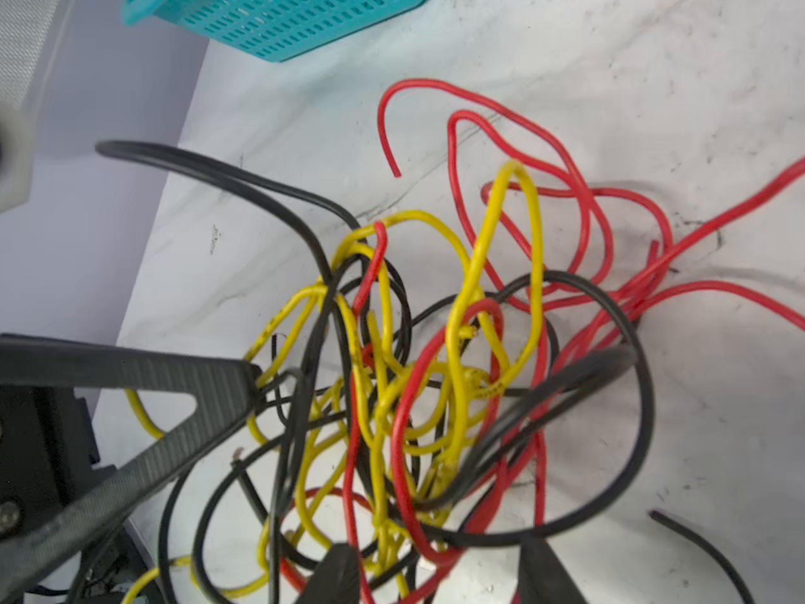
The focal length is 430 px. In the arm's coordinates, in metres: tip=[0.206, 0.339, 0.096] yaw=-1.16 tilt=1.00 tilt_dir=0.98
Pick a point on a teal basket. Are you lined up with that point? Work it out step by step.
Teal basket: pixel (273, 1)
Where the gripper would land if it went straight down: (445, 558)
Offset right in the image: about -0.139 m
Offset up in the image: about 0.284 m
Image right, in the arm's axes = (cos(yaw), sin(yaw)) = (cos(-1.16), sin(-1.16)) = (0.399, -0.917)
Image up, in the arm's axes = (-sin(yaw), cos(yaw)) = (0.917, 0.399)
Move = offset right * image right + offset up * image up = -0.139 * (0.399, -0.917) + 0.284 * (0.917, 0.399) = (0.205, 0.241) m
Goal = tip + move = (0.206, 0.339) + (0.205, 0.241) = (0.411, 0.580) m
Distance to move = sqrt(0.205^2 + 0.241^2) = 0.316 m
Lined up (within 0.02 m)? 0.316 >= 0.02, so no
